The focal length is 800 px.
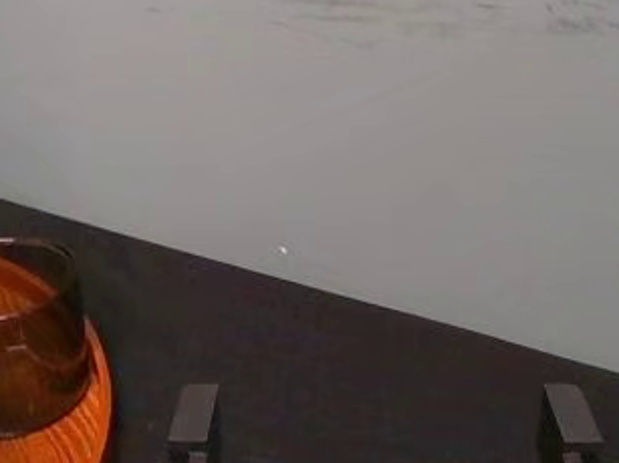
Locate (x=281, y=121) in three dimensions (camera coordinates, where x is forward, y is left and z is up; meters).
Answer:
(0.432, 0.015, 0.060)

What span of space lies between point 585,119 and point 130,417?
244mm

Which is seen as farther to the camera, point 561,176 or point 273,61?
point 273,61

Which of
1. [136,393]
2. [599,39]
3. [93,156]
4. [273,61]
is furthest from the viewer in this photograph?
[93,156]

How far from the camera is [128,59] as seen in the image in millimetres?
463

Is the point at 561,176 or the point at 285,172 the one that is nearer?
the point at 561,176

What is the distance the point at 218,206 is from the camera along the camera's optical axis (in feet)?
1.554

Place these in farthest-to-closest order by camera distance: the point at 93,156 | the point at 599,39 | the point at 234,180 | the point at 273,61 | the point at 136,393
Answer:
the point at 93,156 → the point at 234,180 → the point at 273,61 → the point at 136,393 → the point at 599,39

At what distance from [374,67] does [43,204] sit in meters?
0.263

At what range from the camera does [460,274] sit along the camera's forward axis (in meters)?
0.418

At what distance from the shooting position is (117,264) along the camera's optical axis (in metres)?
0.476

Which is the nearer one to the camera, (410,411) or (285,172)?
(410,411)

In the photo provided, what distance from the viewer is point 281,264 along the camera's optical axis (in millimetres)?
469

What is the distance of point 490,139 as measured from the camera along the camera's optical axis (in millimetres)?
383

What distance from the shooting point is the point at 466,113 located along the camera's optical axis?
15.08 inches

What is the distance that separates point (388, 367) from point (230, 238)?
138mm

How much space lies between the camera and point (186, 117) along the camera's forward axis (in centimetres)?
46.0

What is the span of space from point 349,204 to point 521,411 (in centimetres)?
14.1

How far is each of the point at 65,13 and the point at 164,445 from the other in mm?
269

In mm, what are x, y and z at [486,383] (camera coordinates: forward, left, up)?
(379, -84, -72)

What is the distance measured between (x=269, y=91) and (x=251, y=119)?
0.021 meters

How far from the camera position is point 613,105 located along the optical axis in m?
0.350

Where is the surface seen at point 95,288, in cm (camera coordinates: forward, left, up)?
(45.0, 11.8, -3.1)
